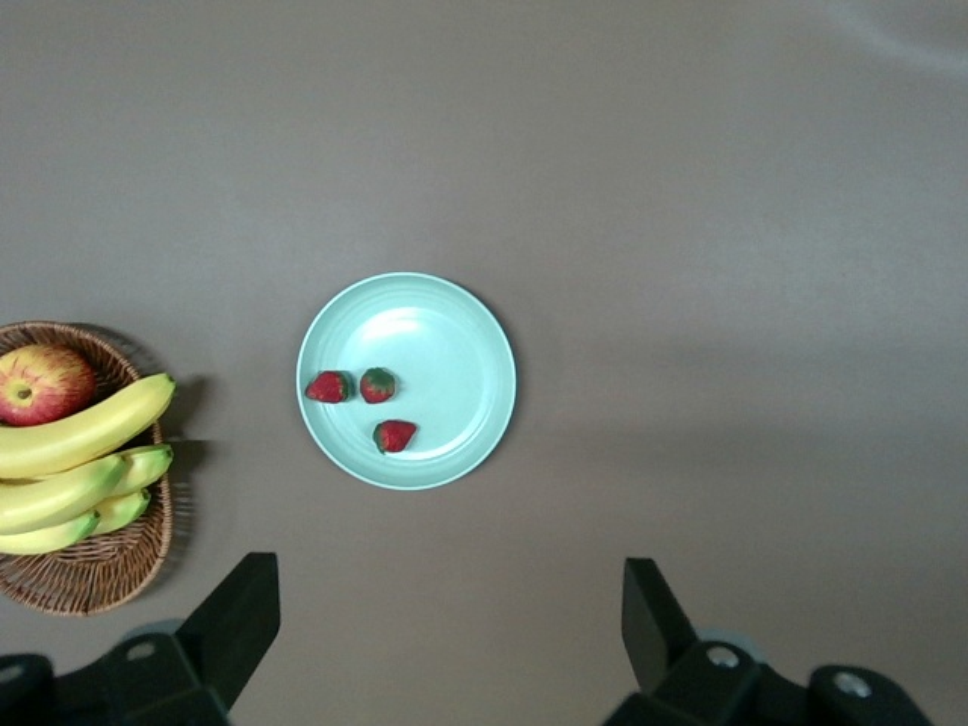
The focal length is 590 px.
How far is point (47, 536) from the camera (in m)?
0.488
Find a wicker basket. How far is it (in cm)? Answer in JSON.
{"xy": [88, 578], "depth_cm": 56.8}
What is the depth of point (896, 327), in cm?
53.9
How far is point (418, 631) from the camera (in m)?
0.582
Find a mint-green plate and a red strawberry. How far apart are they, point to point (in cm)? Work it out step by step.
Mint-green plate: at (418, 325), depth ≈ 54.6 cm
Red strawberry: at (390, 434), depth ≈ 53.2 cm
Offset across the image ≈ 10.2 cm
Depth offset = 54.6 - 53.2 = 1.4 cm
Distance = √(offset across the image² + depth offset²) = √(10.2² + 1.4²) = 10.3 cm
